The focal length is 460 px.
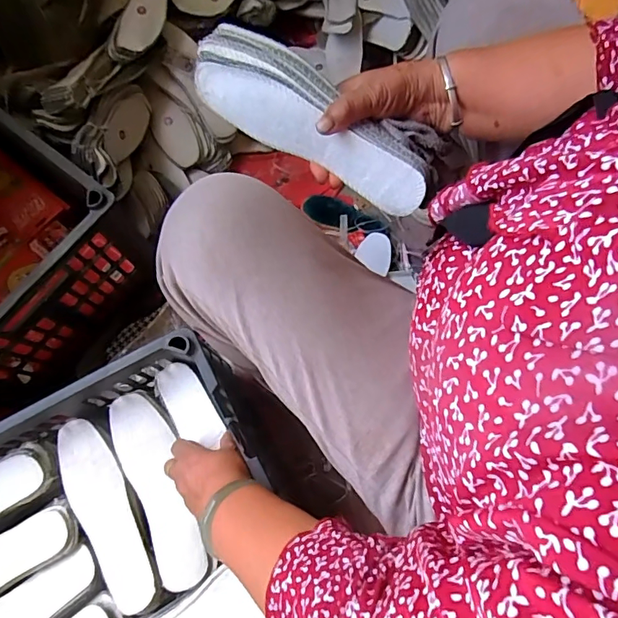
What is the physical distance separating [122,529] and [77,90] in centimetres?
65.4

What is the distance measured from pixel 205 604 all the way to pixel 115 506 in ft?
0.514

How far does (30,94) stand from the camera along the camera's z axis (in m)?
0.748

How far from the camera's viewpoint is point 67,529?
0.548m

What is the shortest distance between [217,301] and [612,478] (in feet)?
0.923

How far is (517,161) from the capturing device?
268 millimetres

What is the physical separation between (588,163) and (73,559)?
0.649 m

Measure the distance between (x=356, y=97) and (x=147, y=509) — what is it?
510 mm

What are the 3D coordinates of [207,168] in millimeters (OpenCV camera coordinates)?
(-195, -272, 893)

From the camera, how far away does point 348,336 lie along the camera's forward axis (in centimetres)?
35.3

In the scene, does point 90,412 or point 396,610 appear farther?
point 90,412

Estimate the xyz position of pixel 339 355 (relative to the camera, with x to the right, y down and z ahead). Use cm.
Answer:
(2.3, 3.5, 35.3)

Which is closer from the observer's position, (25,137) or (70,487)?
(70,487)

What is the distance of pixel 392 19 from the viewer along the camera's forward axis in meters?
0.809

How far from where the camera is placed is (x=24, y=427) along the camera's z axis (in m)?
0.539

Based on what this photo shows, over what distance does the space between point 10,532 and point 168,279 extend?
409 mm

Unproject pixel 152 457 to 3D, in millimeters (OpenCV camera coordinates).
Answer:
(-194, 184, 573)

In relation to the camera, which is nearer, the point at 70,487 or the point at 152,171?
the point at 70,487

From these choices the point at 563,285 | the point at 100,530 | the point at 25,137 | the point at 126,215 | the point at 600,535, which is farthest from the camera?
the point at 126,215

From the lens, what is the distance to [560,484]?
6.36 inches

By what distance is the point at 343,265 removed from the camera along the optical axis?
15.34 inches

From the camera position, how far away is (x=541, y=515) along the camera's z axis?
0.530 feet

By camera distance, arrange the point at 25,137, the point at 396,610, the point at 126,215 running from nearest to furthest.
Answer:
the point at 396,610 < the point at 25,137 < the point at 126,215
